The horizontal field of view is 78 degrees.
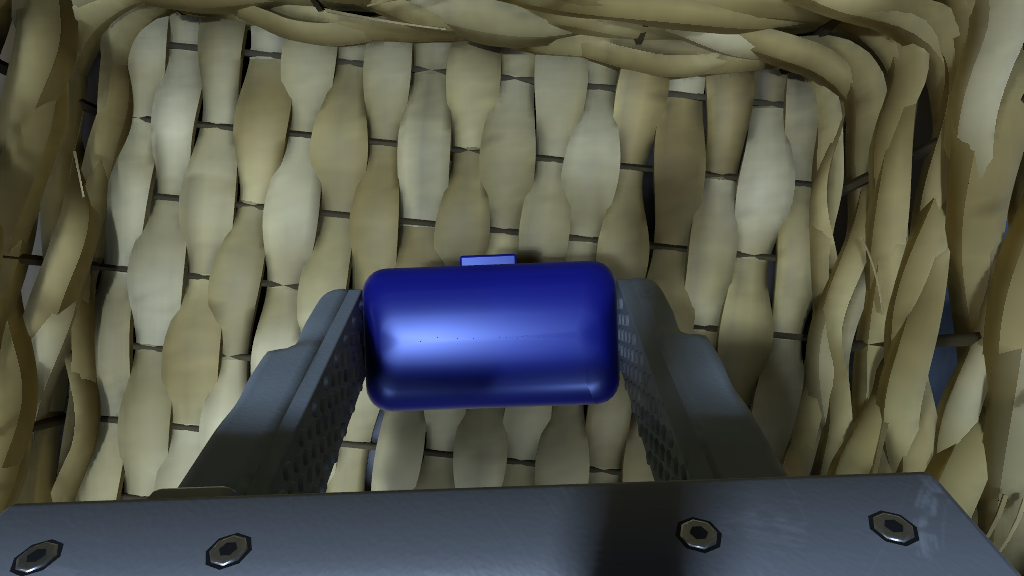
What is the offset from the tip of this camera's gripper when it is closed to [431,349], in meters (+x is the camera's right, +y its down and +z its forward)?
(-0.014, 0.007, -0.013)

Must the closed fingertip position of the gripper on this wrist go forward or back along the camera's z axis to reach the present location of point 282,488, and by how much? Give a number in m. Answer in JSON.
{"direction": "back", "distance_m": 0.062}

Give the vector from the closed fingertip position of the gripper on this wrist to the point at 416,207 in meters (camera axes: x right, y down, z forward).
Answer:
(-0.024, -0.033, 0.034)

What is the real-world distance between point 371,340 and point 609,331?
5.7 cm

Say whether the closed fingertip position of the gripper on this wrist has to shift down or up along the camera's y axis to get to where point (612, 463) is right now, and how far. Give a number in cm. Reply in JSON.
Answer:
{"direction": "down", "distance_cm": 4.7}

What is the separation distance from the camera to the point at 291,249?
195mm

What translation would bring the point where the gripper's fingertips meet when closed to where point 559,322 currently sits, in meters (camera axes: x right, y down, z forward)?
(0.016, 0.000, -0.013)

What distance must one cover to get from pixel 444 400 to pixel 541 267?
40 millimetres

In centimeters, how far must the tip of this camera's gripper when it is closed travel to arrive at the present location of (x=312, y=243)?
6.8

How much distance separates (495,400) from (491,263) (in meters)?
0.033

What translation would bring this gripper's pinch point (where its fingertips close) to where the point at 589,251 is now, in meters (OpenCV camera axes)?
(0.029, -0.019, 0.034)

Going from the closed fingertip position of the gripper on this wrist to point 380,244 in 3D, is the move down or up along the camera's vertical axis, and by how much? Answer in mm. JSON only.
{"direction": "up", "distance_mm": 21}

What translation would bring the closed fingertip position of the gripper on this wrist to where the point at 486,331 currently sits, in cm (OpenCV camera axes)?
(-0.1, 0.3, -1.3)

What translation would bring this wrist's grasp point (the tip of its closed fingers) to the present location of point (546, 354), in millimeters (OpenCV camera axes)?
(13, 8, -13)

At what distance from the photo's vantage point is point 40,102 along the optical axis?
0.552 ft

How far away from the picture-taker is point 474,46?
19.4cm

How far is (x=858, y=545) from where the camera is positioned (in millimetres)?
66

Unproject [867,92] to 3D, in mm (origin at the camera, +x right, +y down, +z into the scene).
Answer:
(97, -53, 174)

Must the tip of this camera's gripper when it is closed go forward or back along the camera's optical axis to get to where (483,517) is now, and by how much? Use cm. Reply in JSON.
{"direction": "back", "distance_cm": 9.2}

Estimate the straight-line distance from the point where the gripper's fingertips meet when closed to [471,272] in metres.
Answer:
0.016
